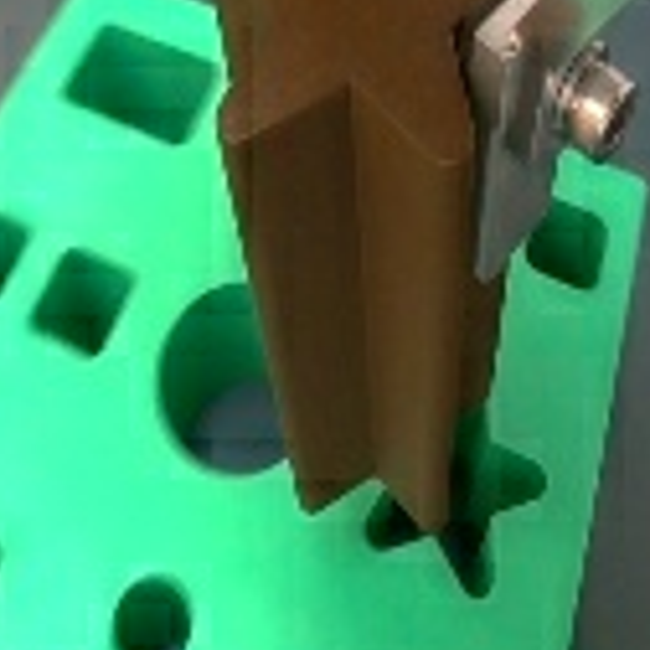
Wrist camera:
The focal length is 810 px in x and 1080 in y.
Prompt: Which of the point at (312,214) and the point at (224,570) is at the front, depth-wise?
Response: the point at (312,214)

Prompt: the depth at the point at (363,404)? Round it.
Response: approx. 16cm

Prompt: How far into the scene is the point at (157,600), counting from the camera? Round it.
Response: approx. 23cm

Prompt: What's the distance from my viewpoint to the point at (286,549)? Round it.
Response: approx. 23cm

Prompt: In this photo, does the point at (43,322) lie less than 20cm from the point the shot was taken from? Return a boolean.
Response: false

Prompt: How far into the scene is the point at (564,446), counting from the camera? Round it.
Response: approx. 24cm

